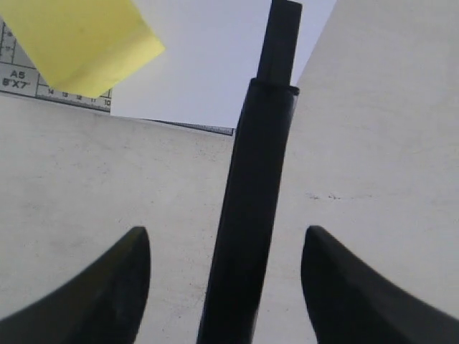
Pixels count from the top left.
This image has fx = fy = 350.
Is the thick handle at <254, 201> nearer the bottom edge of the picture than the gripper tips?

No.

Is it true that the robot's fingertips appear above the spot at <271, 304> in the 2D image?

Yes.

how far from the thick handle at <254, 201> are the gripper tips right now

2.9 cm, roughly.

